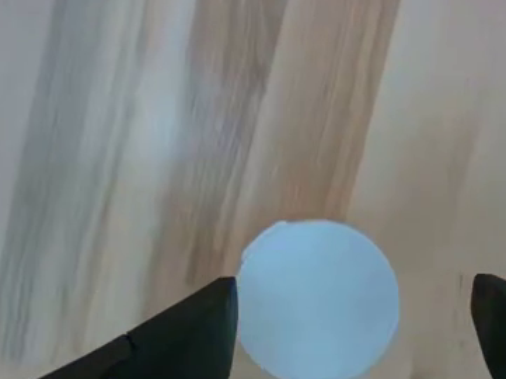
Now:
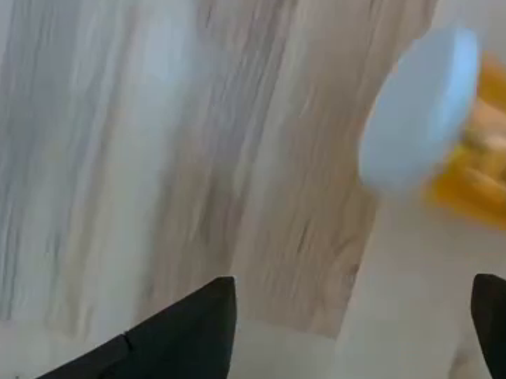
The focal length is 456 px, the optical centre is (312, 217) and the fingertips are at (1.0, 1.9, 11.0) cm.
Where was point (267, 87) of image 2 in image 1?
[241, 159]
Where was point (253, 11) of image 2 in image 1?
[229, 99]
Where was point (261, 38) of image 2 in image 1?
[235, 122]
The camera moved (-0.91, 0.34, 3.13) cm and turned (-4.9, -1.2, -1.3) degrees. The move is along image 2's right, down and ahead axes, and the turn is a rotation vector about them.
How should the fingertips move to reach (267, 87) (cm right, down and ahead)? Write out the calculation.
Match in image 1: (241, 159)
Lens distortion: small
Without the rotation = (241, 159) rotated by (4.9, 1.2, 1.3) degrees = (252, 118)
Parallax in y = 118 - 87 = 31 px
Pixels from centre = 118 - 217 = -99 px
Depth = (focal length * move down - pixels from centre * move ahead) / parallax = (456 * 0.34 - (-99) * 3.13) / 31 = (155.04 - (-309.87)) / 31 = 464.91 / 31 = 15.0 cm
Right of the camera = (x - centre x) * depth / focal length = (267 - 312) * 15.0 / 456 = -1.5 cm
Down from the camera = (y - centre y) * depth / focal length = (87 - 217) * 15.0 / 456 = -4.3 cm
From the fingertips = (right, down, depth) - fingertips = (-1.5, -4.3, 15.0) - (1.0, 1.9, 11.0) = (-2.5, -6.2, 4.0) cm
Would the fingertips close on that exact spot? no
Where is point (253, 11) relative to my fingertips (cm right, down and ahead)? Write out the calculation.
Match in image 1: (229, 99)
Lens distortion: small
Without the rotation = (229, 99) rotated by (4.9, 1.2, 1.3) degrees = (240, 55)
Parallax in y = 55 - 11 = 44 px
Pixels from centre = 55 - 217 = -162 px
Depth = (focal length * move down - pixels from centre * move ahead) / parallax = (456 * 0.34 - (-162) * 3.13) / 44 = (155.04 - (-507.06)) / 44 = 662.1 / 44 = 15.0 cm
Right of the camera = (x - centre x) * depth / focal length = (253 - 312) * 15.0 / 456 = -1.9 cm
Down from the camera = (y - centre y) * depth / focal length = (11 - 217) * 15.0 / 456 = -6.8 cm
From the fingertips = (right, down, depth) - fingertips = (-1.9, -6.8, 15.0) - (1.0, 1.9, 11.0) = (-2.9, -8.7, 4.0) cm
Would the fingertips close on that exact spot? no
